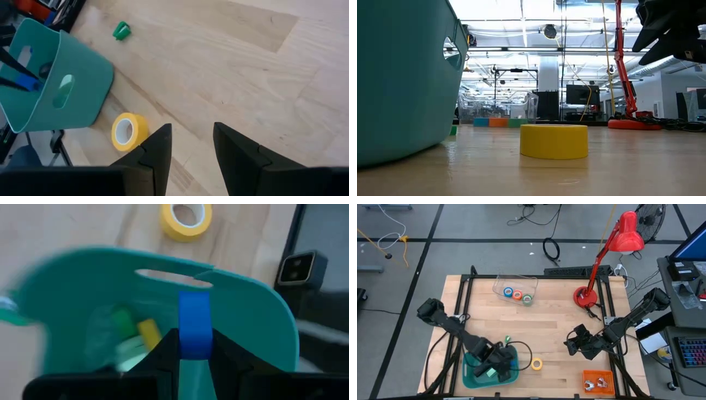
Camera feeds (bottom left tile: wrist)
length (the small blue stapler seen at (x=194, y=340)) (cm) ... 4
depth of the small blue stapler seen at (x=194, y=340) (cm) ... 9
